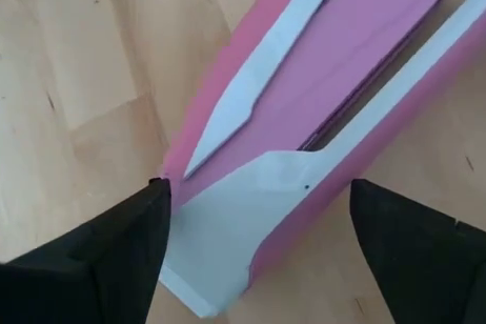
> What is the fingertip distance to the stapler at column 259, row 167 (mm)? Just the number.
10
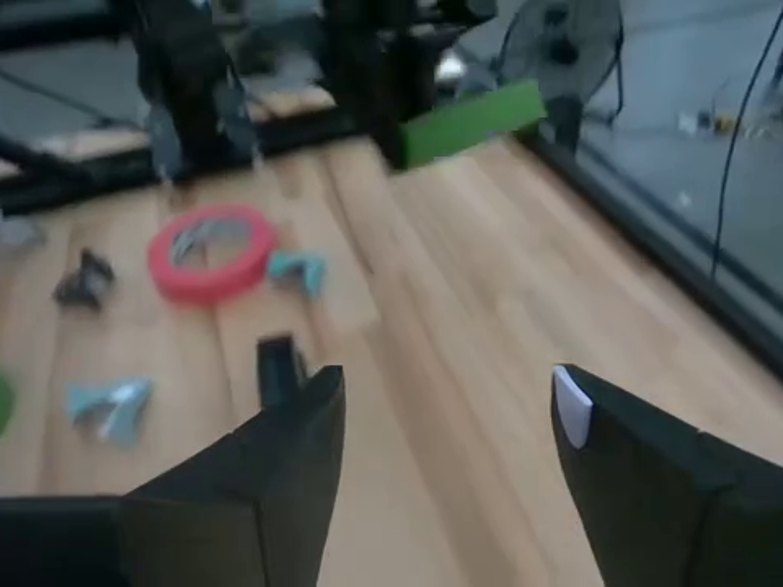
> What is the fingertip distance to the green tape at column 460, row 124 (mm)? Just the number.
239
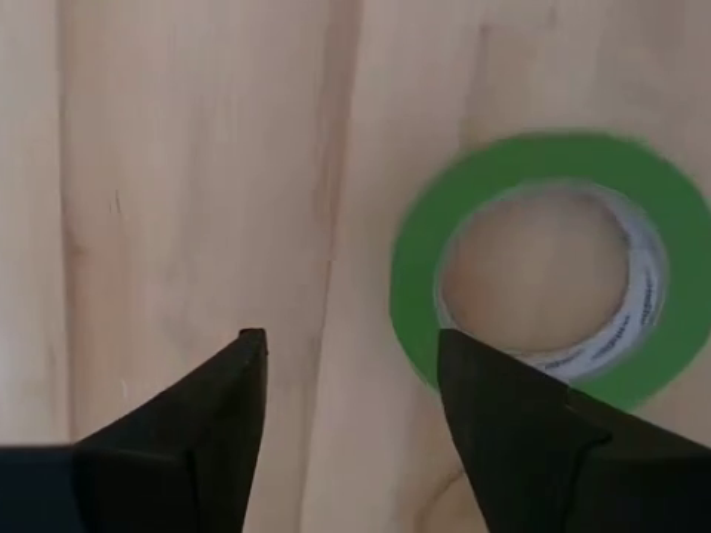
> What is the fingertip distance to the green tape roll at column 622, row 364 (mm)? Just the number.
146
